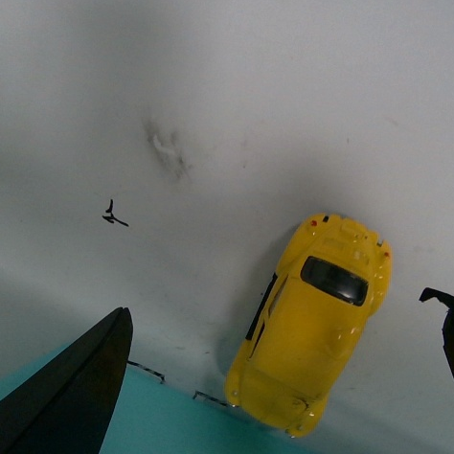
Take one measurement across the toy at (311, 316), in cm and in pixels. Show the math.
True size ≈ 9.8 cm
Endpoints: (257, 418), (361, 224)
Apparent size = √((361 − 257)² + (418 − 224)²) = 220 px
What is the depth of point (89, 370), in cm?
7.7
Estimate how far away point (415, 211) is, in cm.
16.8
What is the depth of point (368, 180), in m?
0.170
